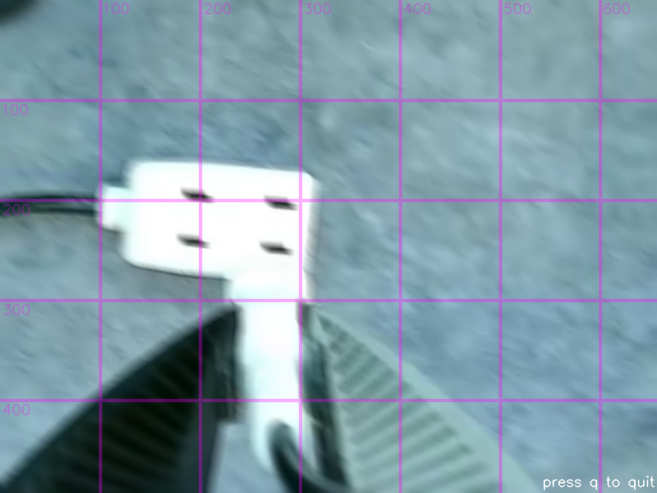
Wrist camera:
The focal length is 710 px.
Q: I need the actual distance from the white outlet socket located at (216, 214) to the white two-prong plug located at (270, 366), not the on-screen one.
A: 76 millimetres
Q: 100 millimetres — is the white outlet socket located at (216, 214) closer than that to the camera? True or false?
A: false
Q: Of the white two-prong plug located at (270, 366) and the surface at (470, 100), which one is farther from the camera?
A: the surface at (470, 100)
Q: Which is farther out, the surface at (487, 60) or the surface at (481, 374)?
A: the surface at (481, 374)
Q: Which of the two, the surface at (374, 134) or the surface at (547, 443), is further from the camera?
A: the surface at (547, 443)
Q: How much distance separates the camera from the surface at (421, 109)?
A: 198 millimetres
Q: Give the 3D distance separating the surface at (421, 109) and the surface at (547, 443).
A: 120 millimetres
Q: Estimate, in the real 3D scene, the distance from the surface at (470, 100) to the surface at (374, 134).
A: 28 millimetres
